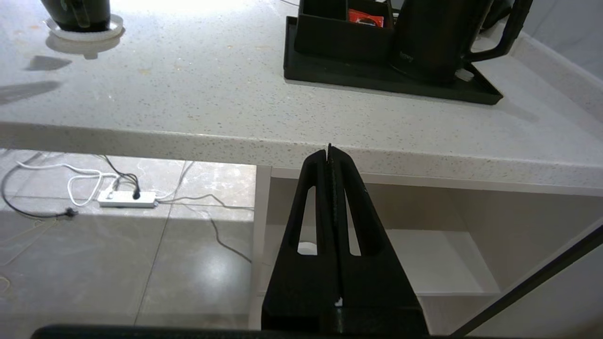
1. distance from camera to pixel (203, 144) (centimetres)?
The depth is 33.0 centimetres.
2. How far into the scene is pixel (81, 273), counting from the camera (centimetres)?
Roughly 104.4 centimetres from the viewpoint.
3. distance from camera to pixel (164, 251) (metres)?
It's 1.142 metres away.
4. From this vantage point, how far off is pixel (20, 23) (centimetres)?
Around 46.9 centimetres.
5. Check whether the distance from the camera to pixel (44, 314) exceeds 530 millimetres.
Yes
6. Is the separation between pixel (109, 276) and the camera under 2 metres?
Yes
